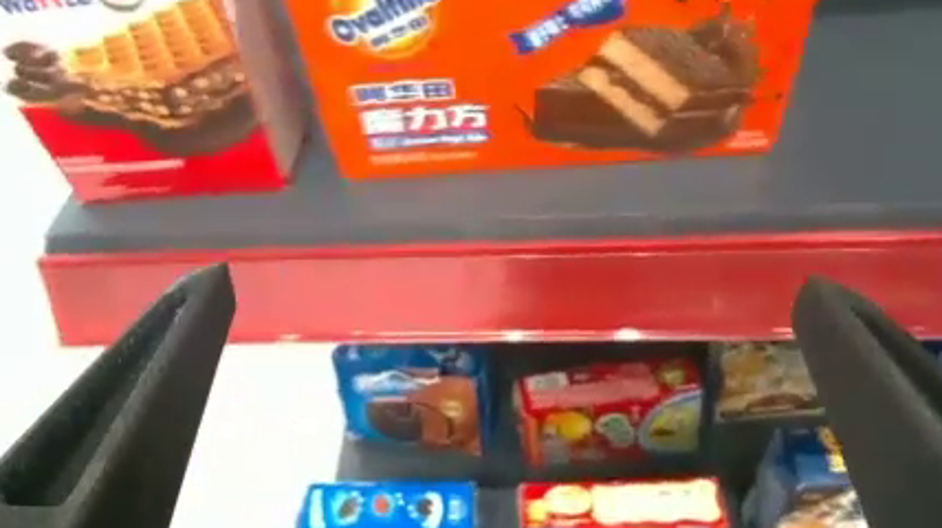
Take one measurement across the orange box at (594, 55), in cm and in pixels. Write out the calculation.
Actual size ≈ 16.4 cm
Edges: (304, 55), (800, 55)
Apparent size = 800 − 304 = 496 px
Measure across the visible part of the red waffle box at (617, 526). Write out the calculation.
Actual size ≈ 14.6 cm
Edges: (522, 526), (727, 526)
Apparent size = 727 − 522 = 205 px
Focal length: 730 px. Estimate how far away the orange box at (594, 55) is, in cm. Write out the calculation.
Distance from the camera = focal length × actual size / apparent size = 730 × 16.4 / 496 = 24.1 cm
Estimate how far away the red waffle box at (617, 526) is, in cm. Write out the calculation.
Distance from the camera = focal length × actual size / apparent size = 730 × 14.6 / 205 = 52.0 cm
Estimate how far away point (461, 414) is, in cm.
60.4
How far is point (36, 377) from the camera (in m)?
1.43
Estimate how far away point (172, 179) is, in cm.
28.5
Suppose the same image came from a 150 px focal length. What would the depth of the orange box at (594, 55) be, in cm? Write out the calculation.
Distance from the camera = focal length × actual size / apparent size = 150 × 16.4 / 496 = 5.0 cm
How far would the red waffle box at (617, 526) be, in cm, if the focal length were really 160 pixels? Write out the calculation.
Distance from the camera = focal length × actual size / apparent size = 160 × 14.6 / 205 = 11.4 cm
